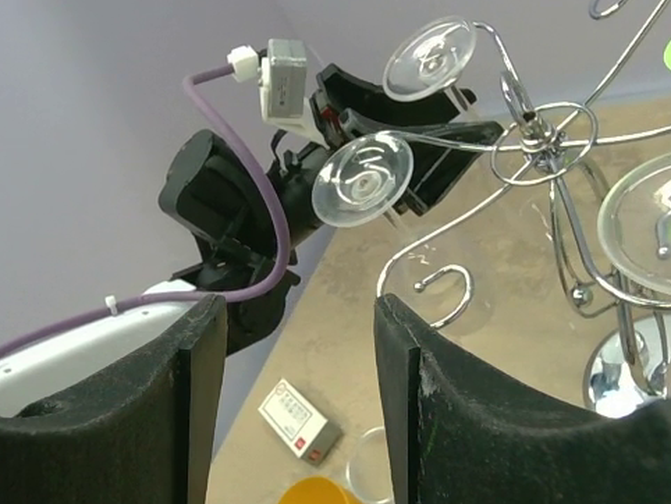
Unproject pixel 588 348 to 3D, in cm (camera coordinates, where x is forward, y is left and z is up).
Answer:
(55.7, -25.1, -9.6)

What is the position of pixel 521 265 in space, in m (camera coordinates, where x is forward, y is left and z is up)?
(0.663, -0.220, -0.016)

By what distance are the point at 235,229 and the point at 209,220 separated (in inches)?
0.81

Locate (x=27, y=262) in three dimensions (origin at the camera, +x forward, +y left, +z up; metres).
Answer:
(0.638, 0.374, -0.013)

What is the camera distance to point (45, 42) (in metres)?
0.64

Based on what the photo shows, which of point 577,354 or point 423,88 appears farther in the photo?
point 577,354

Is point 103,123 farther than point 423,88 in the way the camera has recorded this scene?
Yes

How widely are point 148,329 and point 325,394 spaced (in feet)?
1.31

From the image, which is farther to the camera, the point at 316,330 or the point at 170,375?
the point at 316,330

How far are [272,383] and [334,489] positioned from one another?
1.189ft

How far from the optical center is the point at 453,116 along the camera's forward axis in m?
0.43

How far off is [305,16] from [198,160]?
58.6cm

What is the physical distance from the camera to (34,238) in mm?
642

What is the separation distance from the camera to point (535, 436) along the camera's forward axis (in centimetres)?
4.7

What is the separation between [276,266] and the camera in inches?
15.79

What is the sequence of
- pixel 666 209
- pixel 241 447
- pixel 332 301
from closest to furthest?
pixel 666 209
pixel 241 447
pixel 332 301

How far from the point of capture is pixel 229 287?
15.83 inches

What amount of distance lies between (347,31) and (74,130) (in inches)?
17.53

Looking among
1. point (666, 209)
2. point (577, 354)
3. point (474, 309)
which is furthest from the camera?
point (474, 309)

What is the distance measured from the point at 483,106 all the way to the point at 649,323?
470mm

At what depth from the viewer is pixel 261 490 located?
2.265 feet

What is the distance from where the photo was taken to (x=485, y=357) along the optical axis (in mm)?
618

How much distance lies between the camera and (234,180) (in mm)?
389
